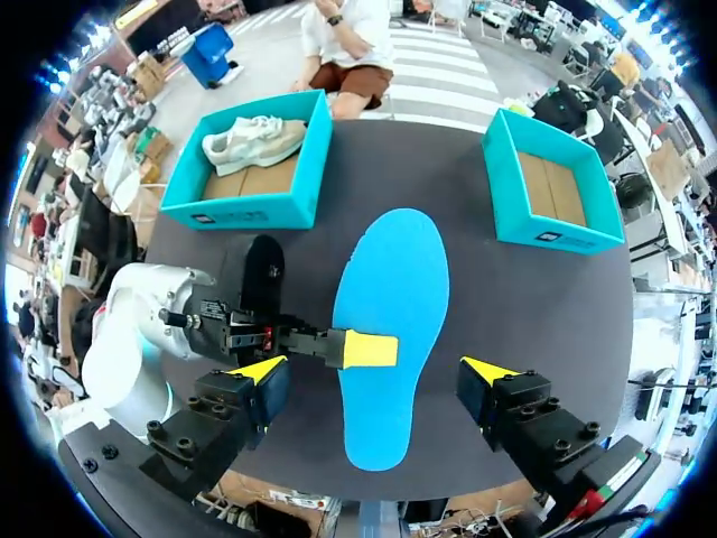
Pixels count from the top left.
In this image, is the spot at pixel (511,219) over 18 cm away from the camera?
Yes

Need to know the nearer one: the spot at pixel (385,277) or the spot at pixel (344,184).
The spot at pixel (385,277)

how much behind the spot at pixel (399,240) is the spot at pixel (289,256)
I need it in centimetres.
Roughly 28.2 cm

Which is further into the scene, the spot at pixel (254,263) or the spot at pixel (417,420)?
The spot at pixel (417,420)

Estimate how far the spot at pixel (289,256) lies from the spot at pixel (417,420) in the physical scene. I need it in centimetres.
Roughly 43.8 cm

